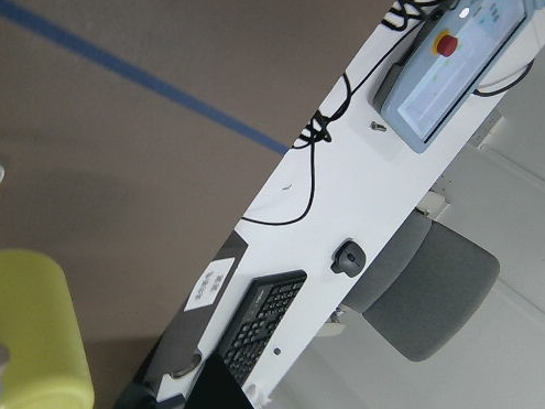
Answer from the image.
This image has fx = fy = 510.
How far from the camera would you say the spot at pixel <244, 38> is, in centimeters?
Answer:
roughly 40.0 cm
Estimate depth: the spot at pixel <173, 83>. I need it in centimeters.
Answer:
roughly 37.3 cm
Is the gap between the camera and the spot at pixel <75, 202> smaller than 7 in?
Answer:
no
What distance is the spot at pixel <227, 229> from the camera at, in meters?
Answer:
roughly 0.512 m
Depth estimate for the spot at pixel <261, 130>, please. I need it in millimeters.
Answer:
roughly 472 mm
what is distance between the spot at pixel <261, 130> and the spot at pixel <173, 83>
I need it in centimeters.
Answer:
roughly 11.9 cm
